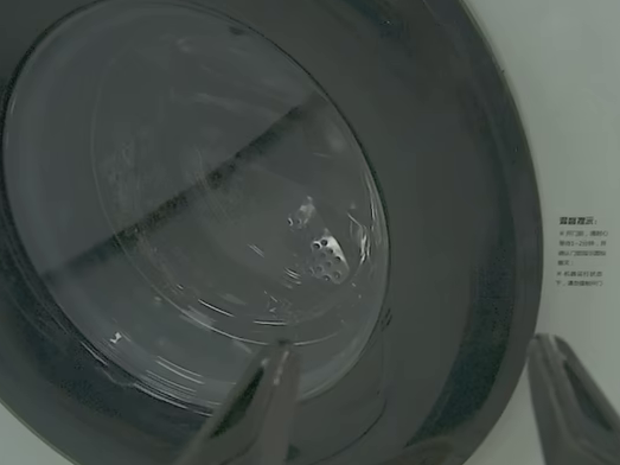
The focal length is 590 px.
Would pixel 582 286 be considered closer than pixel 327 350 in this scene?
Yes

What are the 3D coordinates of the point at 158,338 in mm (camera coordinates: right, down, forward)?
(-128, 91, 525)

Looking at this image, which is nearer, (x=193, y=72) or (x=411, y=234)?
(x=411, y=234)

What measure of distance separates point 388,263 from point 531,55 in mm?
154

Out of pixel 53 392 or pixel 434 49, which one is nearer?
pixel 434 49

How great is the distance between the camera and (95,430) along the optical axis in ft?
1.660

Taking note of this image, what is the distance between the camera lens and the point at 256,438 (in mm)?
86

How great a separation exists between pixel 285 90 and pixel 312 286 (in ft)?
0.481

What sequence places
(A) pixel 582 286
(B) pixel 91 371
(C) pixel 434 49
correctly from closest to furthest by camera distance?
(C) pixel 434 49 < (A) pixel 582 286 < (B) pixel 91 371

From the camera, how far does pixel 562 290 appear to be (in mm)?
362

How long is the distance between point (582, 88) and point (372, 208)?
0.496 ft

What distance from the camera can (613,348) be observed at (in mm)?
365

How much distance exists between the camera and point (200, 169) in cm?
45.7

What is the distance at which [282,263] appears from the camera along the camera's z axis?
0.461 metres

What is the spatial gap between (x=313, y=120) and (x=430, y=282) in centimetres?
13.1

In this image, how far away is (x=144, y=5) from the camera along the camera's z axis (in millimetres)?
398

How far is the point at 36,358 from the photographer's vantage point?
20.03 inches

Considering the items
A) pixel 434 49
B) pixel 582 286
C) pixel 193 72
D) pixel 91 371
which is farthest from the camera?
pixel 91 371

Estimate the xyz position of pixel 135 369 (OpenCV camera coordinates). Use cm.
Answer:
(-14.4, 11.5, 51.3)

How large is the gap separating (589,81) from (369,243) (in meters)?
0.176

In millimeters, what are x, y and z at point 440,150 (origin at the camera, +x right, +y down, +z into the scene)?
(73, -47, 326)

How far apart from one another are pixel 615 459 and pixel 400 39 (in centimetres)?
27.3

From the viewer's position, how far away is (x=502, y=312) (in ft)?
1.095
